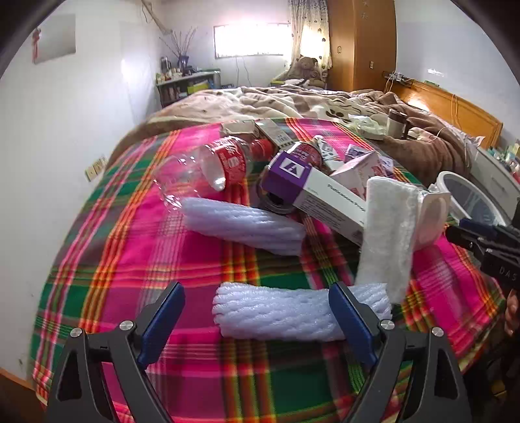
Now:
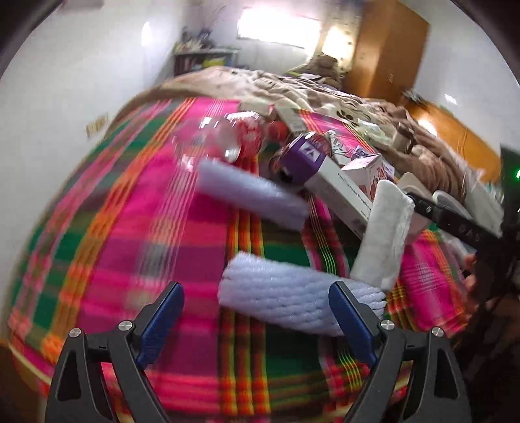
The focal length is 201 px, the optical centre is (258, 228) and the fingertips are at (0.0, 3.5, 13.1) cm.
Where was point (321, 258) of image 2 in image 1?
[322, 279]
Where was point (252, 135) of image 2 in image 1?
[232, 161]
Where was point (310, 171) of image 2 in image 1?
[296, 189]
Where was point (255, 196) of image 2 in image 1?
[245, 226]
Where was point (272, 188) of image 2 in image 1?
[261, 214]
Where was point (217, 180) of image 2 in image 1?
[203, 216]
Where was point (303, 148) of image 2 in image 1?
[283, 166]
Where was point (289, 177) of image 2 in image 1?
[279, 198]
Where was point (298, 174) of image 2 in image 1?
[285, 194]
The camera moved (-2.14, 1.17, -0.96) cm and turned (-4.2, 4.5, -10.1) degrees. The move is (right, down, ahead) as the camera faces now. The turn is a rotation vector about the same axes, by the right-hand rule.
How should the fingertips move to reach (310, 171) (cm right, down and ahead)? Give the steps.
Same point in image 1: (296, 189)
Lens distortion: too large to triangulate
Depth ≈ 16.1 cm
Right of the camera ≈ 4.4 cm
Down from the camera ≈ -4.8 cm
Offset = (right, down, depth) - fingertips = (4.4, -4.8, 16.1) - (0.0, 3.5, 13.1) = (4.4, -8.3, 3.0) cm
Would the fingertips close on that exact spot? no
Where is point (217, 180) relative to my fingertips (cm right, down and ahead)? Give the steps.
Same point in image 1: (203, 216)
Lens distortion: small
With the camera's turn undone = (203, 216) rotated by (4.2, -4.5, 10.1) degrees = (190, 189)
Parallax in x = 190 - 217 = -27 px
Pixels from centre = 190 - 258 = -68 px
Depth = (focal length * move right - pixels from centre * move ahead) / parallax = (201 * (-2.14) - (-68) * (-0.96)) / (-27) = (-430.14 - 65.28) / (-27) = -495.42 / (-27) = 18.3 cm
Right of the camera = (x - centre x) * depth / focal length = (217 - 258) * 18.3 / 201 = -3.7 cm
Down from the camera = (y - centre y) * depth / focal length = (180 - 228) * 18.3 / 201 = -4.4 cm
Offset = (right, down, depth) - fingertips = (-3.7, -4.4, 18.3) - (0.0, 3.5, 13.1) = (-3.7, -7.9, 5.2) cm
Would the fingertips close on that exact spot? no
